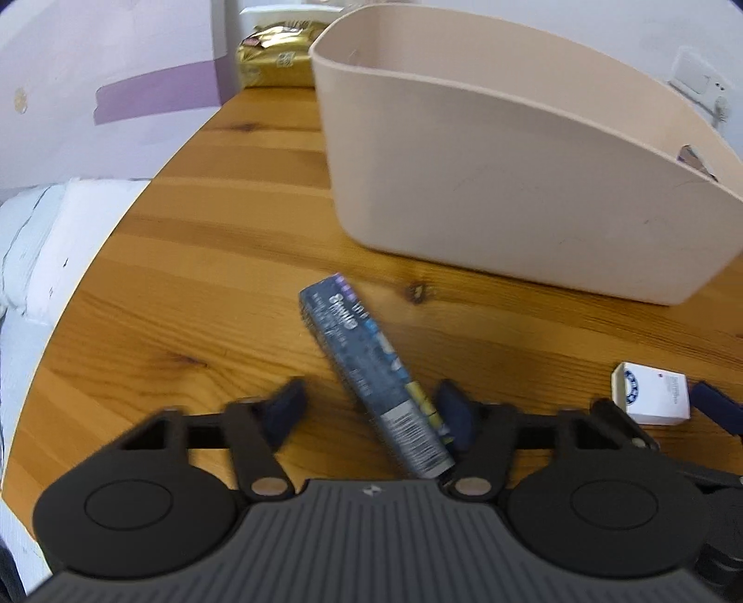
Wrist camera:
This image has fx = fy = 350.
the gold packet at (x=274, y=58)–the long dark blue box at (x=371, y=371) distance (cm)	37
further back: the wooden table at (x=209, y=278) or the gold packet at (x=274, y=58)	gold packet
